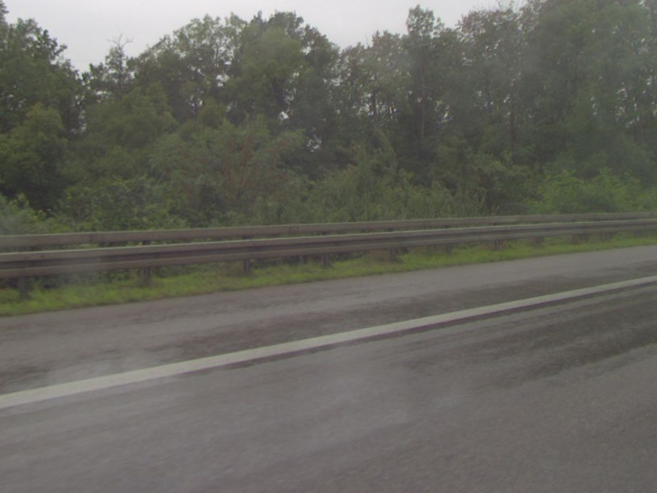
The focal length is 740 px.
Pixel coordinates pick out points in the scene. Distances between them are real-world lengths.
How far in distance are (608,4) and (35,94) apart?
1879 inches

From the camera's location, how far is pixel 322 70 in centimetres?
7285

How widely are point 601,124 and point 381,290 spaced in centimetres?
5379

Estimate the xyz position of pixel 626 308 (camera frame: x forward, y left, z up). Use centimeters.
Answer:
(972, -357, -70)

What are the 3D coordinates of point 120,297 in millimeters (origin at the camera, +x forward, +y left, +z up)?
(9742, 2804, -666)

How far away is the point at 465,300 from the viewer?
403 inches

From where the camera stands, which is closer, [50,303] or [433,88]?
[50,303]

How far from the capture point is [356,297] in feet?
33.8

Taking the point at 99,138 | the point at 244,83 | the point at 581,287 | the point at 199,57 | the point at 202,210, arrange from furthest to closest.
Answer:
1. the point at 199,57
2. the point at 244,83
3. the point at 99,138
4. the point at 202,210
5. the point at 581,287

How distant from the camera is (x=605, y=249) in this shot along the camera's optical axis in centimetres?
1974

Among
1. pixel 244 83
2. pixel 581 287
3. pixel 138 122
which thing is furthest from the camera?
pixel 244 83

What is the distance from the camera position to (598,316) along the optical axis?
9.38m

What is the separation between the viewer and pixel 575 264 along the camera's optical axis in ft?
52.0

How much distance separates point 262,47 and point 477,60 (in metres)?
21.7

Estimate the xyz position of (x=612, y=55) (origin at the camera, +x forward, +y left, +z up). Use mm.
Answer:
(61822, -22336, 14747)

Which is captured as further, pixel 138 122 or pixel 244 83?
pixel 244 83

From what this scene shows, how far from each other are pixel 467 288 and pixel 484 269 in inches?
123

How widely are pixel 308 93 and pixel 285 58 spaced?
5.01 m

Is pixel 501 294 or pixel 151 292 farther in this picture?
pixel 501 294

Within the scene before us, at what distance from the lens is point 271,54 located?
74.2 meters

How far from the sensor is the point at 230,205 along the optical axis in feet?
60.5

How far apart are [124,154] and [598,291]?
3698 cm

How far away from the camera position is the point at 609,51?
6132cm
